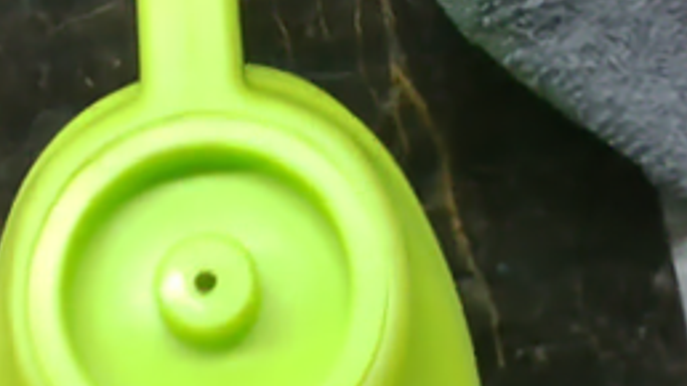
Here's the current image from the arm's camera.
Tell me the distance from the viewpoint to the point at 57,206.
[a] 23.4 centimeters
[b] 11.2 centimeters
[a] 23.4 centimeters
Tell me the distance from the viewpoint to the point at 368,81.
[a] 39.2 centimeters
[b] 80.6 centimeters
[a] 39.2 centimeters
Tell me the distance from the viewpoint to the point at 581,328.
[a] 19.2 centimeters
[b] 4.3 centimeters
[c] 40.4 centimeters
[d] 9.1 centimeters
[c] 40.4 centimeters
